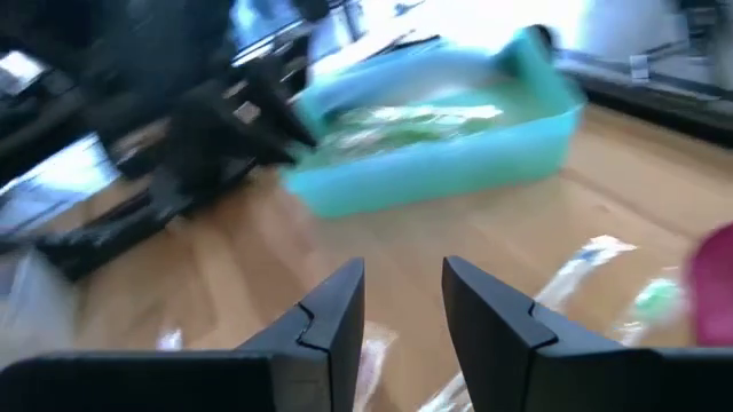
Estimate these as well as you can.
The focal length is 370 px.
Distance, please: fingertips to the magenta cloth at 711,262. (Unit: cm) 24.0
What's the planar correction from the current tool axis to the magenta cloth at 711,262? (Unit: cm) right: 20.4 and down: 6.1
